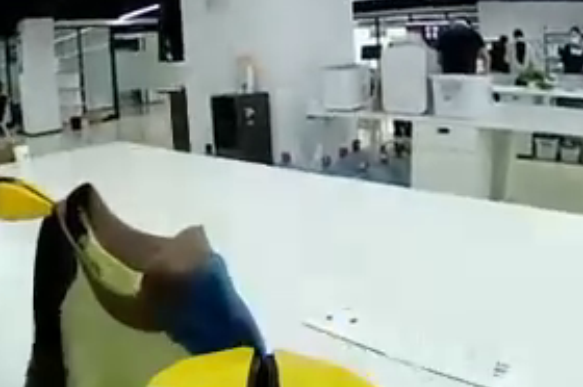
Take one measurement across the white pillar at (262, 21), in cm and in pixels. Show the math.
Actual size: about 139.3 cm
Endpoints: (181, 28), (353, 14)
Size in the image = sqrt((353 - 181)^2 + (28 - 14)^2) = 173 px
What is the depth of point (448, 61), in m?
3.731
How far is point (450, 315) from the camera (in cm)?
50.0
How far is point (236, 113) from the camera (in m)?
2.860
